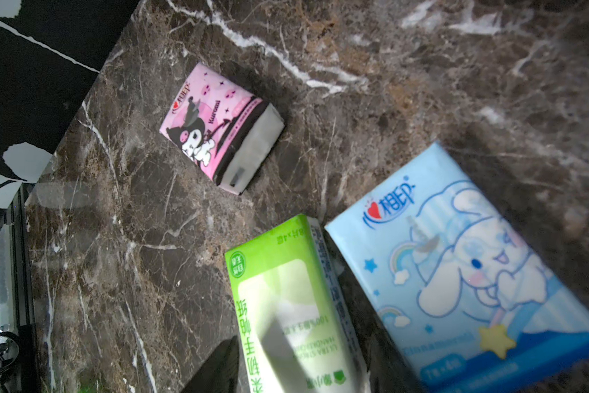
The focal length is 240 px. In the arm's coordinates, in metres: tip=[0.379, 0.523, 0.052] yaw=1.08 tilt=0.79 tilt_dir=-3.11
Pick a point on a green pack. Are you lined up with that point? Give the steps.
Green pack: at (288, 306)
Spot straight below the gripper: (304, 346)
Gap right in the image ≈ -0.008 m
Gap up in the image ≈ 0.014 m
Image right, in the arm's axes = (cos(yaw), sin(yaw)) = (cos(1.08), sin(1.08)) = (0.471, 0.882)
Image up, in the arm's axes = (-sin(yaw), cos(yaw)) = (-0.882, 0.471)
Move = gap right × image right + gap up × image up = -0.008 × (0.471, 0.882) + 0.014 × (-0.882, 0.471) = (-0.016, 0.000) m
Target = tip + move = (0.379, 0.523) + (-0.016, 0.000) = (0.363, 0.523) m
Distance to move = √((-0.016)² + 0.000²) = 0.016 m
Lined up (within 0.02 m)? 0.016 < 0.02, so yes
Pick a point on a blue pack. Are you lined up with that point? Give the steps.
Blue pack: at (458, 282)
Spot straight below the gripper: (304, 346)
Gap right in the image ≈ 0.056 m
Gap up in the image ≈ 0.025 m
Image right, in the arm's axes = (cos(yaw), sin(yaw)) = (cos(1.08), sin(1.08)) = (0.471, 0.882)
Image up, in the arm's axes = (-sin(yaw), cos(yaw)) = (-0.882, 0.471)
Move = gap right × image right + gap up × image up = 0.056 × (0.471, 0.882) + 0.025 × (-0.882, 0.471) = (0.004, 0.061) m
Target = tip + move = (0.379, 0.523) + (0.004, 0.061) = (0.383, 0.584) m
Distance to move = √(0.004² + 0.061²) = 0.061 m
Lined up (within 0.02 m)? 0.061 ≥ 0.02, so no
